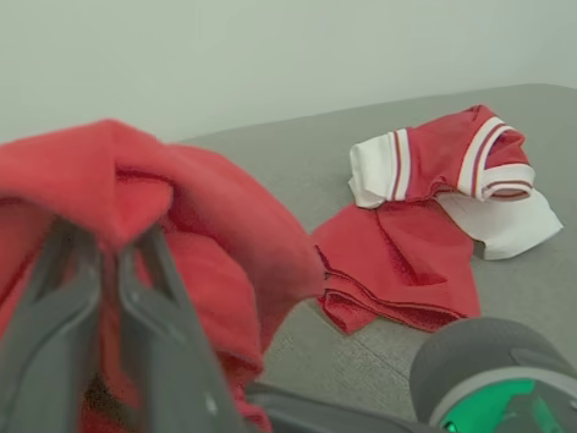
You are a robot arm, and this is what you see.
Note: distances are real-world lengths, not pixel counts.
distance from pixel x=576, y=198 to pixel x=227, y=120? Approximately 41.3 centimetres.
Checking: how far is pixel x=108, y=39 from my camera right now? Maybe 65.6 centimetres.
Which one is closer up, pixel x=114, y=29 or pixel x=227, y=120? Pixel x=114, y=29.
What depth would a depth sensor at the camera report for pixel x=536, y=5? Somewhere near 132.6 centimetres.
How long would a straight line from pixel x=394, y=91 to pixel x=345, y=20 be? ~22.5 centimetres
Tell me the distance from the camera to pixel x=345, y=20. Roughly 94.4 centimetres from the viewpoint.
Tell me which of pixel x=394, y=91 and pixel x=576, y=198 is more distant from the lens. Pixel x=394, y=91 lies farther out.
I'm wondering how far pixel x=108, y=39 is from pixel x=114, y=29. Roughly 1.3 centimetres.
